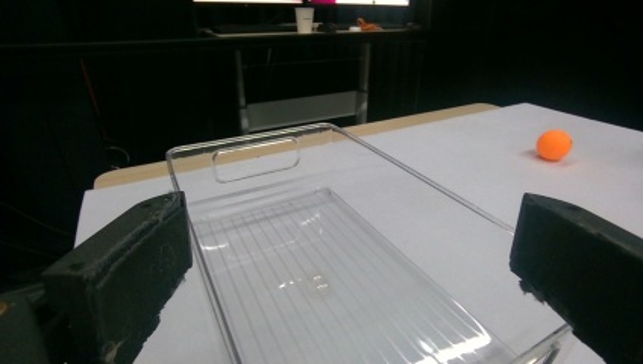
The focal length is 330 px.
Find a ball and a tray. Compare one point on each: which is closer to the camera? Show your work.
Ball: at (554, 143), depth ≈ 43.8 cm
Tray: at (317, 266), depth ≈ 26.9 cm
Depths: 26.9 < 43.8
Answer: tray
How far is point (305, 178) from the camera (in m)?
0.409
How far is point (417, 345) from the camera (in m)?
0.207
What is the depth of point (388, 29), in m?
1.419
